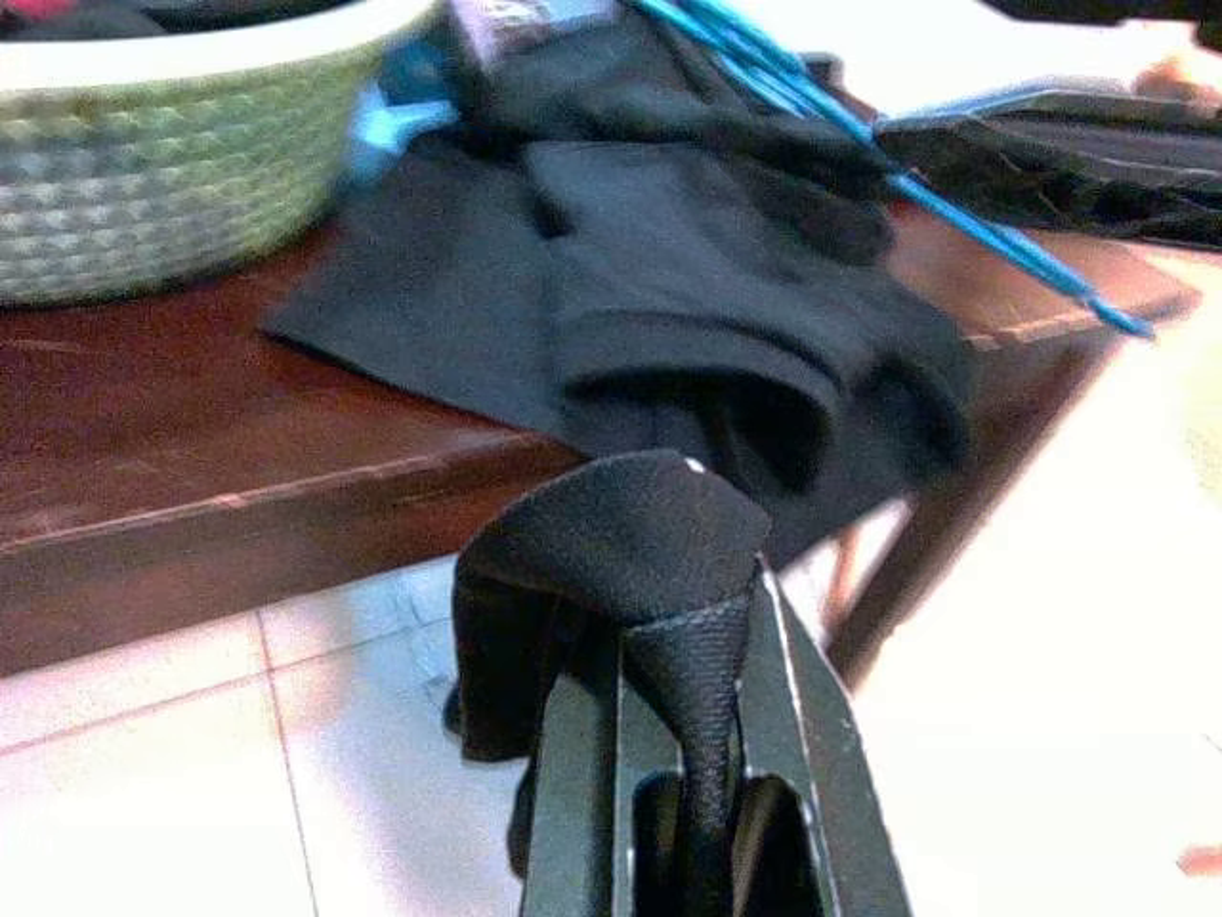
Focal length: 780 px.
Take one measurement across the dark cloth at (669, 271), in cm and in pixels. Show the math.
Real span: about 26.4 cm
Edges: (409, 154), (961, 403)
Span in pixels = sqrt((961 - 409)^2 + (403 - 154)^2) = 606 px
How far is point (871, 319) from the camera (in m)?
0.283
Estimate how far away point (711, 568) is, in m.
0.078
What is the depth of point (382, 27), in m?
0.243
